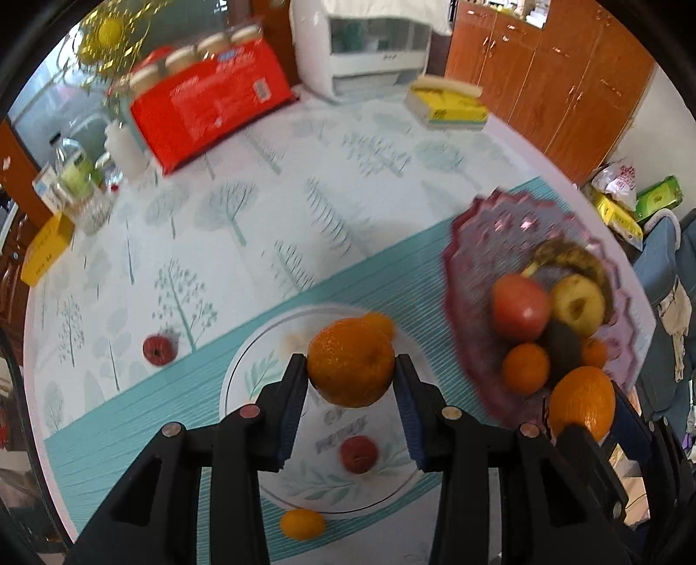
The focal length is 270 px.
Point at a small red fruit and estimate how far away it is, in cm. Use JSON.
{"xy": [358, 454], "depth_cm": 17.9}
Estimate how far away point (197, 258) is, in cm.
28.0
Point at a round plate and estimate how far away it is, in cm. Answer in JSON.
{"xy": [243, 383], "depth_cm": 22.5}
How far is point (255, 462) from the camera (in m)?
0.06
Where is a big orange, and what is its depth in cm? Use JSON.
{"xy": [351, 362], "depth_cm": 10.2}
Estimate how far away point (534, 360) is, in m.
0.18
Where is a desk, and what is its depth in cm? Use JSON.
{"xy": [261, 182], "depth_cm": 32.9}
